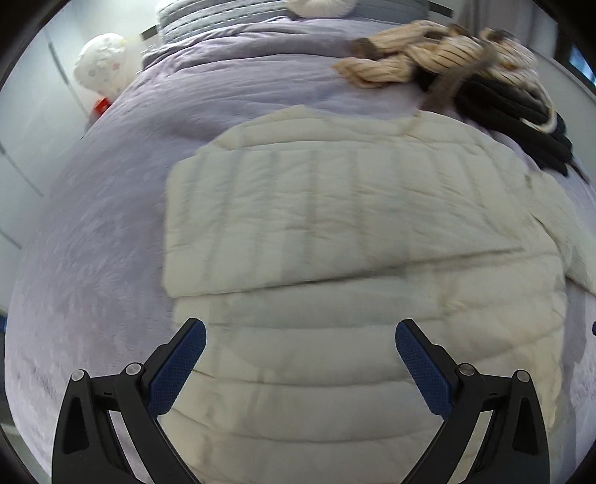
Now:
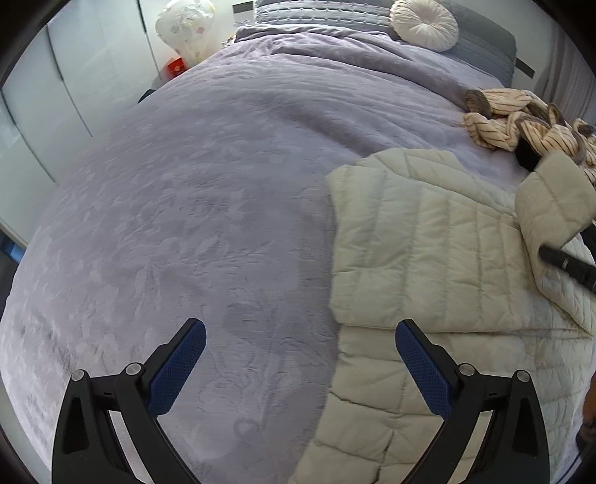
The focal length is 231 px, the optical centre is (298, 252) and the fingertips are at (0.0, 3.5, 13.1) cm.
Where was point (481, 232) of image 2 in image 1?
[318, 169]
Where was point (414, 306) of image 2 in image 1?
[222, 268]
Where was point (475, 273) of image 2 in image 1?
[302, 216]
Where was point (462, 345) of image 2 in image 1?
[286, 300]
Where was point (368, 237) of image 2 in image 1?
[184, 218]
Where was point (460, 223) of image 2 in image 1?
[288, 169]
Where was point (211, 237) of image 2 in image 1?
[105, 256]
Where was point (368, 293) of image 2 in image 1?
[183, 266]
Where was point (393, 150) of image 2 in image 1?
[232, 129]
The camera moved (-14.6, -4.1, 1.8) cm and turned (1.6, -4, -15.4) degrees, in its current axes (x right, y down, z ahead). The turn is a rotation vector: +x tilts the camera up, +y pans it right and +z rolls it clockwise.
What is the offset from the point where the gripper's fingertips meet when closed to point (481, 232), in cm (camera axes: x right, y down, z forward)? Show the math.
Match in image 1: (318, 169)
Lens distortion: too large to triangulate
Depth ~ 19.5 cm
Right of the camera ~ 20.2 cm
Down from the camera ~ -2.3 cm
From the fingertips = (right, down, depth) - fingertips = (20.2, -2.3, 19.5) - (0.0, 3.5, 13.1) = (20.2, -5.8, 6.4) cm
Between the fingers? no
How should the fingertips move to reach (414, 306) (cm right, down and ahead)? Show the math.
Match in image 1: (222, 268)
Lens distortion: too large to triangulate
Depth ~ 17.0 cm
Right of the camera ~ 9.5 cm
Down from the camera ~ 4.4 cm
From the fingertips = (right, down, depth) - fingertips = (9.5, 4.4, 17.0) - (0.0, 3.5, 13.1) = (9.5, 0.9, 3.9) cm
Between the fingers? no
